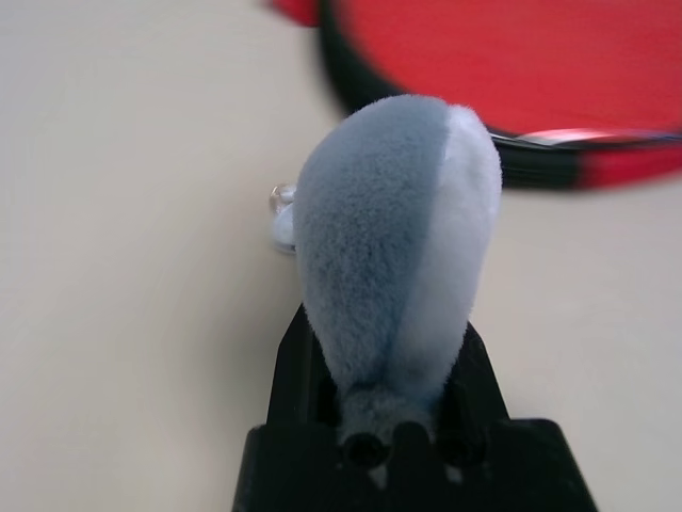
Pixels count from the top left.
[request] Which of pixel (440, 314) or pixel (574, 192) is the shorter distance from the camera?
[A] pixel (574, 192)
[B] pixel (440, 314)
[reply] [B] pixel (440, 314)
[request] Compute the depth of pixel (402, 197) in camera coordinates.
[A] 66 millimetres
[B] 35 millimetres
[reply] [A] 66 millimetres
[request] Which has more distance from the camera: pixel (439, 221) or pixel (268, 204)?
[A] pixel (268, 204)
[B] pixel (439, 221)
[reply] [A] pixel (268, 204)
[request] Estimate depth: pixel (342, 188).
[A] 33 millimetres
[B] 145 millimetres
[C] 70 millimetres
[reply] [C] 70 millimetres
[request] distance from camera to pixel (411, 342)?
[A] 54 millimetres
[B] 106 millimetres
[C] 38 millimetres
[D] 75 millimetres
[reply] [D] 75 millimetres
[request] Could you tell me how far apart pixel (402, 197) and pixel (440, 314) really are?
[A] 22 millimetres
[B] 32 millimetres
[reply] [A] 22 millimetres
